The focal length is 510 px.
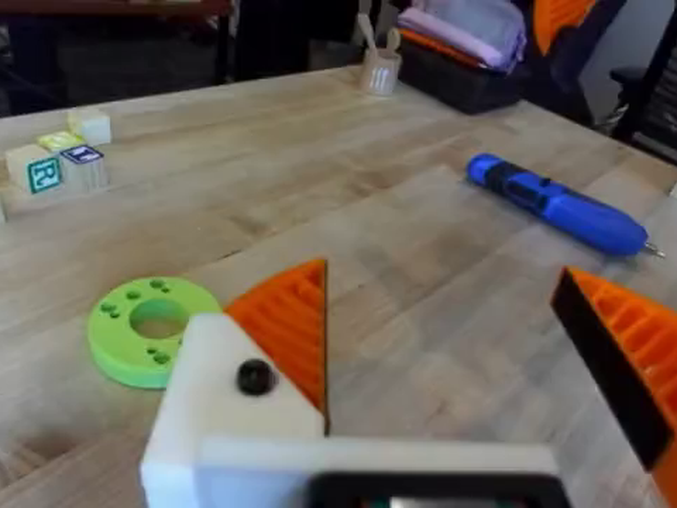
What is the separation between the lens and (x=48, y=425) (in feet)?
0.957

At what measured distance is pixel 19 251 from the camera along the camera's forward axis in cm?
39.7

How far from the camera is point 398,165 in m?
0.654

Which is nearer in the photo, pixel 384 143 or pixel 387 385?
pixel 387 385

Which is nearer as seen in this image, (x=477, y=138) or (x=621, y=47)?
(x=477, y=138)

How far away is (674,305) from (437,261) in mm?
249

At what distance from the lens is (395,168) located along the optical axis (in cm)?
64.6

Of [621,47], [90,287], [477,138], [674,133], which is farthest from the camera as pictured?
[621,47]

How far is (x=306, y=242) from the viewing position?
19.11 inches

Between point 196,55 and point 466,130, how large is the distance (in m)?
2.947

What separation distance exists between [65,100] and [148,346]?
55.44 inches

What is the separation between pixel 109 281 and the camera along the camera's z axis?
39.2 centimetres

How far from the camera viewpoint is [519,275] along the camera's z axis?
0.515 metres

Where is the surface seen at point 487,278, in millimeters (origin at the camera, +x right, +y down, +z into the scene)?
(143, 24, 501)

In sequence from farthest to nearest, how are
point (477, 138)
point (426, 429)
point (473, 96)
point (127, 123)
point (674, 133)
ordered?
point (674, 133)
point (473, 96)
point (477, 138)
point (127, 123)
point (426, 429)

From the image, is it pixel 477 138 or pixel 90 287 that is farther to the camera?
pixel 477 138

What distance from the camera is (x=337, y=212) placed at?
537mm

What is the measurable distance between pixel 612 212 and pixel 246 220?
1.298 feet

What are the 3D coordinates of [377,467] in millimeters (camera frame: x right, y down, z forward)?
(6, 35, 83)

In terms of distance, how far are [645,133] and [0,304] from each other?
182.2 cm

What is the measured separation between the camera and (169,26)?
11.198ft

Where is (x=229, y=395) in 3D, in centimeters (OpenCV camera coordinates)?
(-2.2, 2.8, 10.2)

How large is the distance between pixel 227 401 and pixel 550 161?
768mm
